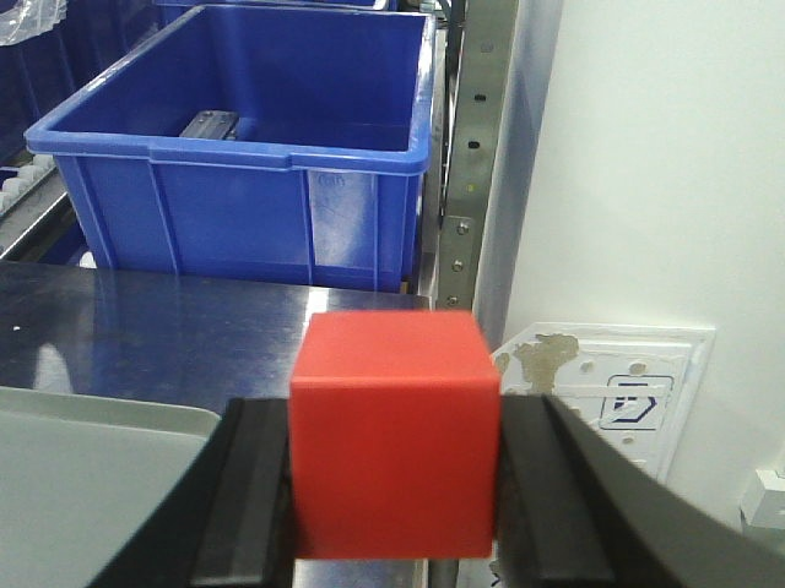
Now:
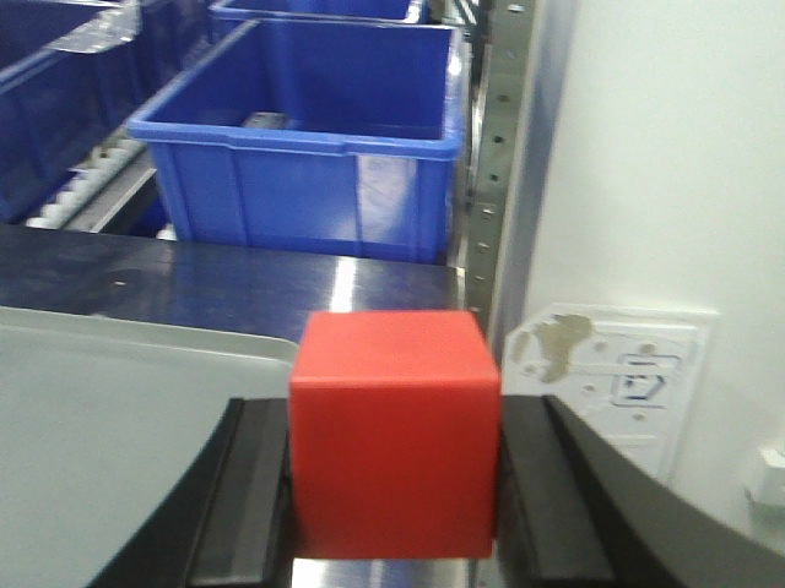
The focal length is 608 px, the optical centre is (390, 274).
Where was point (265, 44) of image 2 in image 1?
[214, 34]
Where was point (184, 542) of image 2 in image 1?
on the gripper
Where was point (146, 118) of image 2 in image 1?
[52, 126]
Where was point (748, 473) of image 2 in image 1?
[744, 495]
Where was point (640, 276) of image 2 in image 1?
[631, 291]
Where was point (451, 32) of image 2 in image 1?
[425, 20]
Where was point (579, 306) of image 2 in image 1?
[564, 325]
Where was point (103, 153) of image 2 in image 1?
[30, 159]
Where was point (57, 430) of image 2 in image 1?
out of view
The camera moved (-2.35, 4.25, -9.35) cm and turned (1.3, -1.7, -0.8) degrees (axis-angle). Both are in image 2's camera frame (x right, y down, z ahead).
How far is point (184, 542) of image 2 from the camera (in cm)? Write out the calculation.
Same point in image 1: it moves with the camera, so can't triangulate
Depth ≈ 7.8 cm
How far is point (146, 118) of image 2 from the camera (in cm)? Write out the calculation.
Same point in image 1: (52, 126)
Lens distortion: small
Corrected for the turn = (52, 126) rotated by (-1.3, 1.7, 0.8) degrees = (79, 138)
Shift in x = 79 - 146 = -67 px
Pixels from centre = 79 - 390 = -311 px
Depth = (focal length · move right - pixels from centre · move ahead) / shift = (608 · (-2.35) - (-311) · (-9.35)) / (-67) = (-1428.8 - 2907.85) / (-67) = -4336.65 / (-67) = 64.7 cm
